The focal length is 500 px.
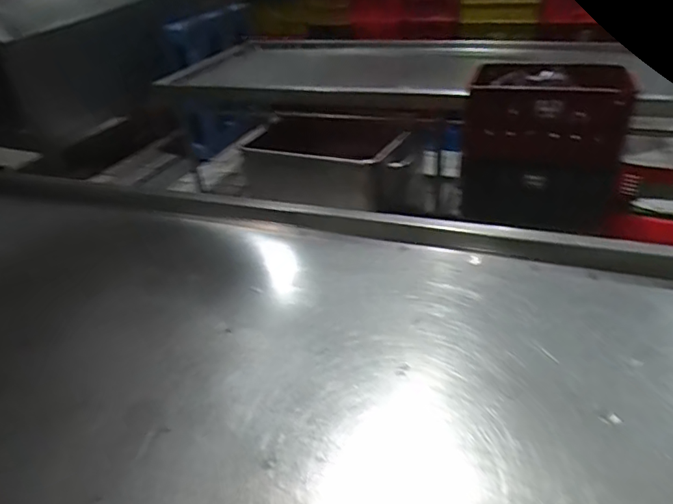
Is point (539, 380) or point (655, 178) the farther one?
point (655, 178)

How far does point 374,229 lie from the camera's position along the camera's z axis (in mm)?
1121

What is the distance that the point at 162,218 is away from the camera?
1.280m

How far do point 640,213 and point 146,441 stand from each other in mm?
1796

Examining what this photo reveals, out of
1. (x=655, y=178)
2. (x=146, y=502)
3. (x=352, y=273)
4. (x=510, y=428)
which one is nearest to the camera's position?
(x=146, y=502)

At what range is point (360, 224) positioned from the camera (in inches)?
44.78

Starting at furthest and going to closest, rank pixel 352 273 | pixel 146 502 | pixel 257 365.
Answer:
1. pixel 352 273
2. pixel 257 365
3. pixel 146 502

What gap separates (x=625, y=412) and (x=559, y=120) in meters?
1.131

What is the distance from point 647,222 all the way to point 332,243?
129.5 centimetres

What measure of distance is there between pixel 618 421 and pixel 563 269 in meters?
0.366

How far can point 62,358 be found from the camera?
1215mm

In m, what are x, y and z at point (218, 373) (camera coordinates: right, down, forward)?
(-0.191, 0.196, 0.800)

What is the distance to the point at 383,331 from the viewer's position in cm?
86.8

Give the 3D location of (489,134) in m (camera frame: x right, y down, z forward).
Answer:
(0.509, -0.392, 1.647)

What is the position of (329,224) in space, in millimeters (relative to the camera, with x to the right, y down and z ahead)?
(-17, -64, 1155)

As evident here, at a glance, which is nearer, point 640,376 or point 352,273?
point 640,376

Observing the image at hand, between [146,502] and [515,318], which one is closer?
[146,502]

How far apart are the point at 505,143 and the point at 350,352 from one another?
113.7 cm

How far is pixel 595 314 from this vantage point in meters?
0.876

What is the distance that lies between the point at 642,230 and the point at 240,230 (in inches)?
56.14

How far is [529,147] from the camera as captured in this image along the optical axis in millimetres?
1658

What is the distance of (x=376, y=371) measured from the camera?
0.791m

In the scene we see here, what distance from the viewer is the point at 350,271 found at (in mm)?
1046
